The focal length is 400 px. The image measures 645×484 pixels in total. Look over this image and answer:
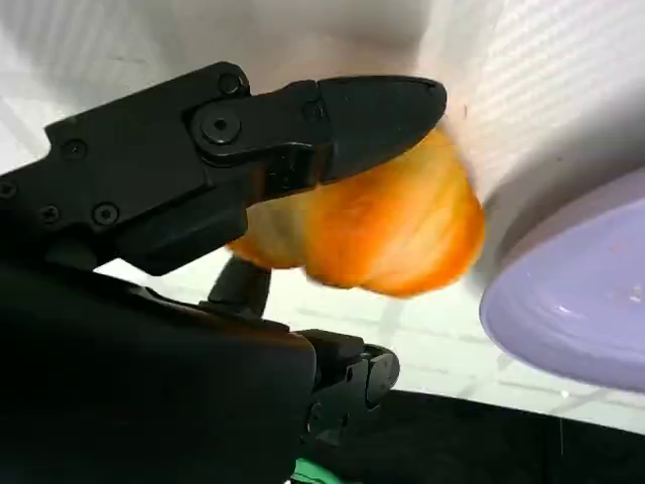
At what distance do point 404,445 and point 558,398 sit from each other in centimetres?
35.2

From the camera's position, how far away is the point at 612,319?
0.191 metres

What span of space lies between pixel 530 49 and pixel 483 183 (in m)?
0.050

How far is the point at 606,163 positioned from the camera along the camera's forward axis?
0.124m

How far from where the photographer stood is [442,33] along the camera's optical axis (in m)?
0.103

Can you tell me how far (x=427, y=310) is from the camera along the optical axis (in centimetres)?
24.9

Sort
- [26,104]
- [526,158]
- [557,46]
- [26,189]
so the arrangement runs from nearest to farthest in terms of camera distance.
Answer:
[26,189] < [557,46] < [526,158] < [26,104]

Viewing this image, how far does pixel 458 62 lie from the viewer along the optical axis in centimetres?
10.8

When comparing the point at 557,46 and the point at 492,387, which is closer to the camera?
the point at 557,46

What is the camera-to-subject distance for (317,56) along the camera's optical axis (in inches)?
4.57

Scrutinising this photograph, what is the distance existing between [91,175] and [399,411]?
68.4cm

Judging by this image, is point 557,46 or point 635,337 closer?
point 557,46

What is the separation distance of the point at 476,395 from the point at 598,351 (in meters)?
0.211

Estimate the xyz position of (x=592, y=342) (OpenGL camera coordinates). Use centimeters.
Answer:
(14.2, -5.1, -20.7)

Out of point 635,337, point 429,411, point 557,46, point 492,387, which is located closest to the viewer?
point 557,46

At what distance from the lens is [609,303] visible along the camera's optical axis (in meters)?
0.182

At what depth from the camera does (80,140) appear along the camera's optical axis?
64 millimetres

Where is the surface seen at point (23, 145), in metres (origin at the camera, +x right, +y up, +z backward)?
(-0.138, 0.046, -0.181)

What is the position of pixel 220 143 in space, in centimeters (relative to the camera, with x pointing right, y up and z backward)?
(-1.8, 1.8, -6.8)

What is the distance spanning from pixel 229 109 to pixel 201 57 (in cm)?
6.7

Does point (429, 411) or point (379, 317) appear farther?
point (429, 411)

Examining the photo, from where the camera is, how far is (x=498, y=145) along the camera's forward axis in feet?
0.419

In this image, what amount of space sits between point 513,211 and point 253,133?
119mm
